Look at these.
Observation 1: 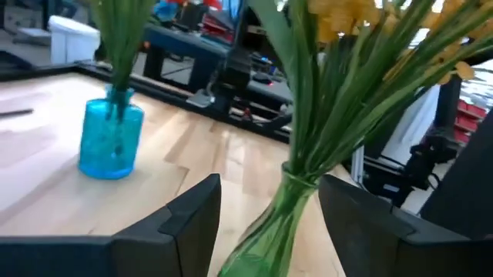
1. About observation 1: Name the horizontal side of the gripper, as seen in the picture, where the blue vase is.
Left.
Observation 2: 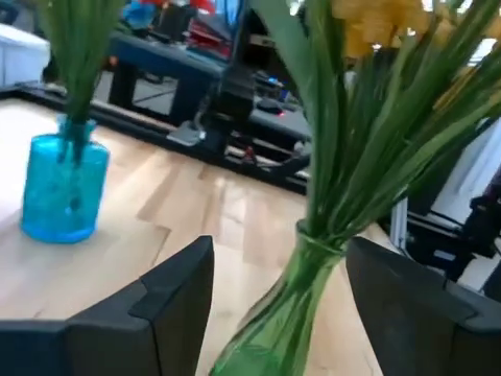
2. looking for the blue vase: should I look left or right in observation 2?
Left.
